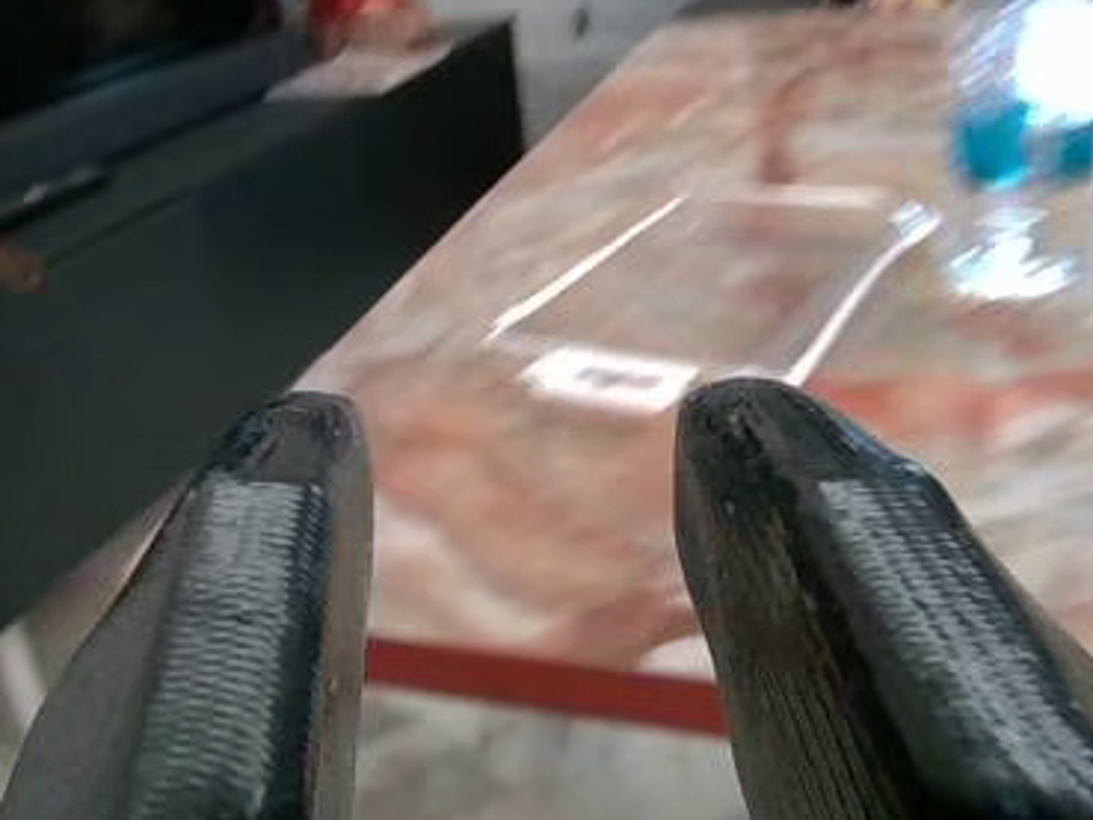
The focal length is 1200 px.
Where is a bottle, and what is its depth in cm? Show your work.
Pixel: (1029, 125)
Opposite edges: (954, 87), (1090, 89)
Size in pixels = √((1090 − 954)² + (89 − 87)²) = 136 px
Real size ≈ 4.6 cm
Depth = focal length × real size ÷ size in pixels = 1200 × 4.6 ÷ 136 = 40.6 cm
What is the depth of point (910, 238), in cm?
50.9
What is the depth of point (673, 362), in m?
0.43
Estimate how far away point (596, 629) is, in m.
0.30
